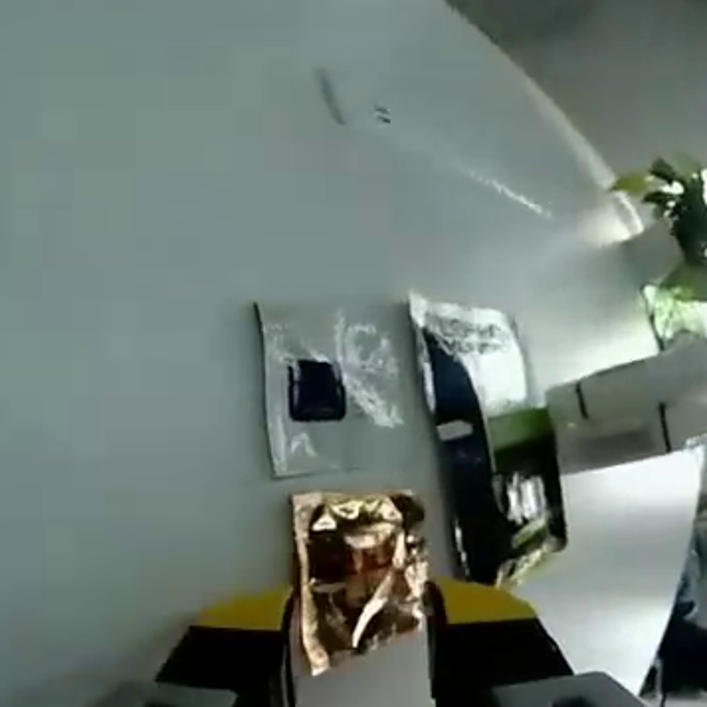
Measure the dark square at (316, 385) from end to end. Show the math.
Actual size ≈ 2.4 cm
Opposite edges: (316, 359), (316, 422)
Size in pixels = 422 − 359 = 63 px
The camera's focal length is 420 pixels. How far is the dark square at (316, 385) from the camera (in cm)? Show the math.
Depth = focal length × actual size ÷ size in pixels = 420 × 2.4 ÷ 63 = 16.0 cm
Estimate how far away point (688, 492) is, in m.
0.70
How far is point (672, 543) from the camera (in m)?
0.51
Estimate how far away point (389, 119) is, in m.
0.24
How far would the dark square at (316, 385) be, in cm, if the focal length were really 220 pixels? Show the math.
Depth = focal length × actual size ÷ size in pixels = 220 × 2.4 ÷ 63 = 8.4 cm
